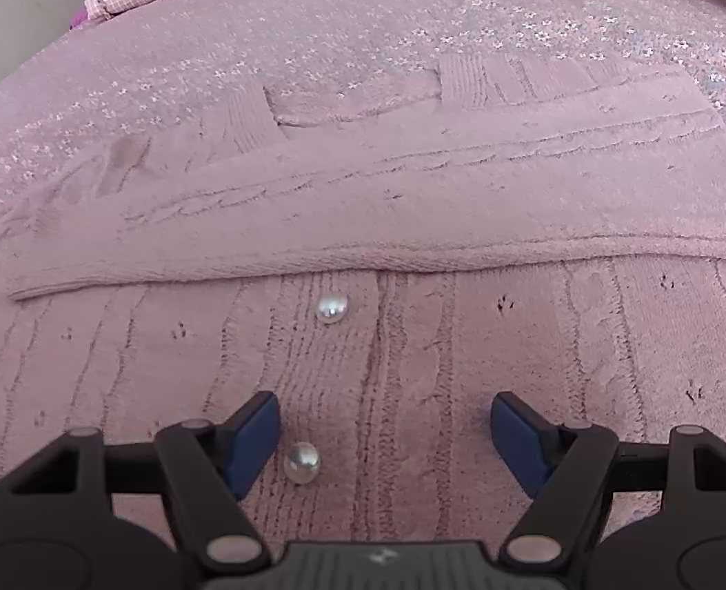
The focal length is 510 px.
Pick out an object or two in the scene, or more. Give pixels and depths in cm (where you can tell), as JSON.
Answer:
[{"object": "pink cable-knit cardigan", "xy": [447, 212]}, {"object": "bed", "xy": [516, 32], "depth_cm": 38.5}]

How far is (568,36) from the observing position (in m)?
0.365

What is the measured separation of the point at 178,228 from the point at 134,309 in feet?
0.192

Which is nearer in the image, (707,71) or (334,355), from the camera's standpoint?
(334,355)

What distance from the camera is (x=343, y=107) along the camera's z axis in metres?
0.340

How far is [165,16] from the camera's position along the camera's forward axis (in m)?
0.746

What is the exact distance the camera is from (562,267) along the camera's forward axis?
205mm

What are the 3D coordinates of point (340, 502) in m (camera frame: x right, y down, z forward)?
(-0.008, 0.067, 0.158)

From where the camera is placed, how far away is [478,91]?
0.317m

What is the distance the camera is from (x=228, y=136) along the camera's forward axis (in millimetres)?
344

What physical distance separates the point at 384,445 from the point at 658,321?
0.374 ft

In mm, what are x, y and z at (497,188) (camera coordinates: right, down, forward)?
(66, -53, 245)

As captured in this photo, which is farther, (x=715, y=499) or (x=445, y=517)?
(x=445, y=517)

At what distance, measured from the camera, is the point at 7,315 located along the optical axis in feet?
0.863

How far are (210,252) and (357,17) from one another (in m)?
0.365

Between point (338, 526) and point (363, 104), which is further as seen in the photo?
point (363, 104)

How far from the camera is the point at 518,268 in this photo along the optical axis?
211 millimetres

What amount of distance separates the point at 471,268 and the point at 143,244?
18.4cm
